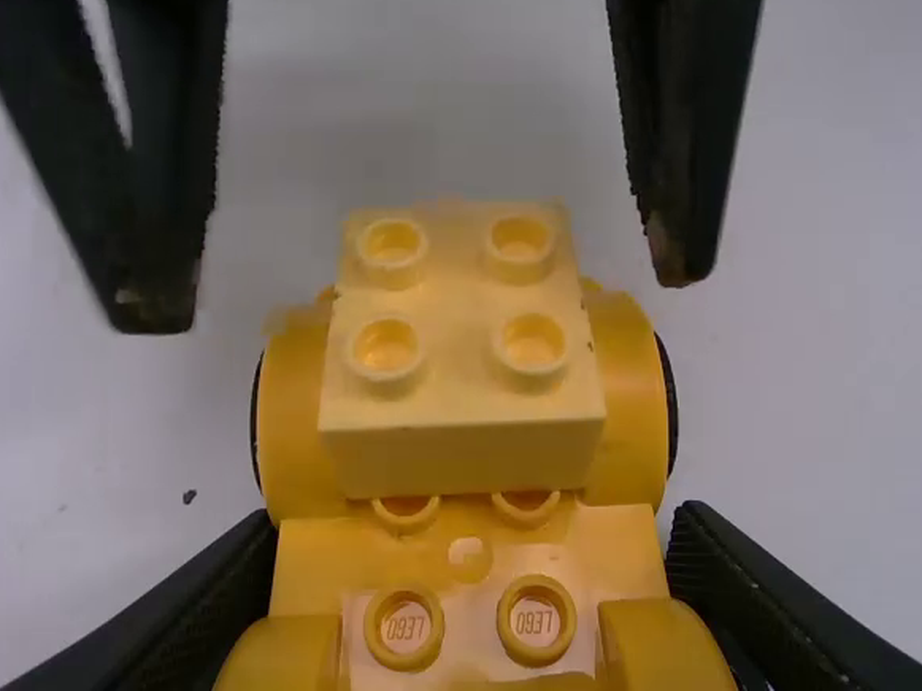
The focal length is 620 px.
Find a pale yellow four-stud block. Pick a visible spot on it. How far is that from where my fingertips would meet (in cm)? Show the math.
Where the fingertips would meet: pixel (480, 540), depth ≈ 9.5 cm
Pale yellow four-stud block: pixel (465, 342), depth ≈ 7.6 cm
Ahead = object depth - fingertip depth = 7.6 - 9.5 = -1.9 cm
Right of the fingertips ≈ -0.2 cm
Down from the fingertips ≈ -3.1 cm
Distance = √(ahead² + right² + down²) = √((-1.9)² + (-0.2)² + (-3.1)²) = 3.6 cm
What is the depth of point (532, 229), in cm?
8.6
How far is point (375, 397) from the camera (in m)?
0.071
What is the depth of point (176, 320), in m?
0.079
